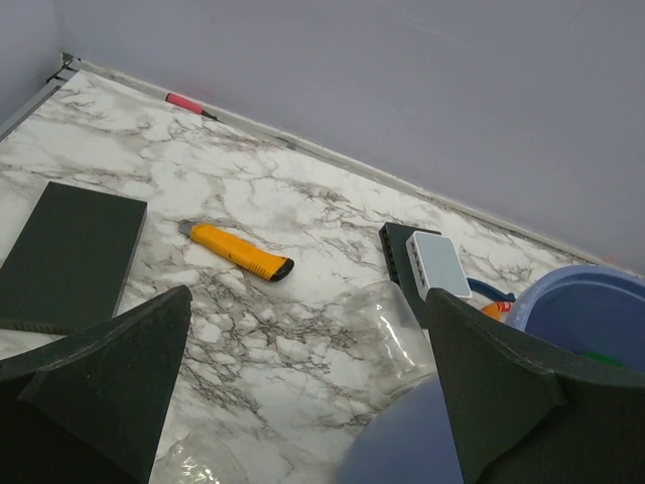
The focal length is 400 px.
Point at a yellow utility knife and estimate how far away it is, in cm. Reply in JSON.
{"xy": [243, 253], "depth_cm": 46.2}
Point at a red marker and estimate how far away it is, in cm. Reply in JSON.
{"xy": [186, 101], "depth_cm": 61.4}
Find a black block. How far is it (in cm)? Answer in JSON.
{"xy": [404, 266], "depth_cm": 54.4}
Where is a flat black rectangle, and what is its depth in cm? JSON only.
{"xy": [71, 257], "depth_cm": 37.9}
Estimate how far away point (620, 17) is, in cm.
50.0
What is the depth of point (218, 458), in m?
0.347
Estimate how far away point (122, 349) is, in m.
0.099
